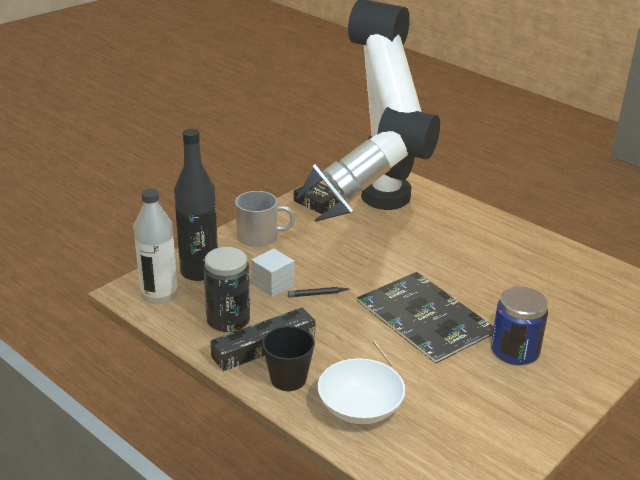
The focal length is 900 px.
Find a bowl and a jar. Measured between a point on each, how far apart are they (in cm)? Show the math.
Bowl: at (361, 390), depth ≈ 148.9 cm
Jar: at (519, 325), depth ≈ 150.7 cm
Gap across the image ≈ 28.6 cm
Depth gap = 150.7 - 148.9 = 1.8 cm
Total distance = sqrt(gap across the image^2 + depth gap^2) = sqrt(28.6^2 + 1.8^2) = 28.7 cm
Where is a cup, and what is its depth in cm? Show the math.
Pixel: (288, 347)
Edge pixels: (288, 326), (288, 390)
Span in the image = 390 - 326 = 64 px
Real span ≈ 10.6 cm
Depth = focal length * real span / span in the image = 900 * 10.6 / 64 = 149.1 cm
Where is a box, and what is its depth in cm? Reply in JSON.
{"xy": [317, 198], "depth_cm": 197.4}
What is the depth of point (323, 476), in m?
2.12
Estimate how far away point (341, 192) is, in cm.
163.2
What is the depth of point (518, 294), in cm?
154.0
